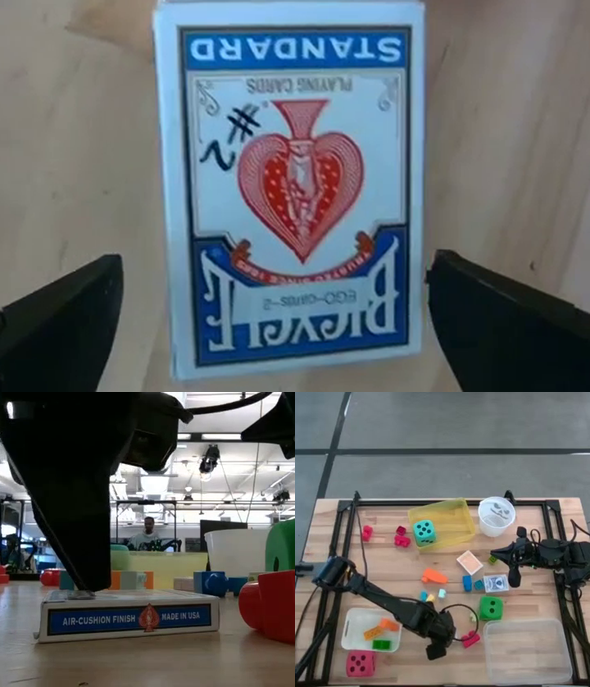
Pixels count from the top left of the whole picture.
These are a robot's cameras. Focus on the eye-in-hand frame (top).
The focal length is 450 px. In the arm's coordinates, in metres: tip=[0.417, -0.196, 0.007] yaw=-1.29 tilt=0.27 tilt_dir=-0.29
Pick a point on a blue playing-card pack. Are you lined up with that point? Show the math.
Blue playing-card pack: pixel (291, 177)
Spot straight below the gripper: (273, 270)
Error right in the picture: about 0.004 m
Error up in the picture: about 0.023 m
Picture right, in the arm's axes = (cos(yaw), sin(yaw)) = (cos(-1.29), sin(-1.29)) = (0.277, -0.961)
Picture up, in the arm's axes = (-sin(yaw), cos(yaw)) = (0.961, 0.277)
Move = error right * picture right + error up * picture up = 0.004 * (0.277, -0.961) + 0.023 * (0.961, 0.277) = (0.023, 0.003) m
New position = tip + move = (0.417, -0.196) + (0.023, 0.003) = (0.440, -0.193) m
Length of the move = sqrt(0.023^2 + 0.003^2) = 0.023 m
Lined up (within 0.02 m)? 0.023 >= 0.02, so no
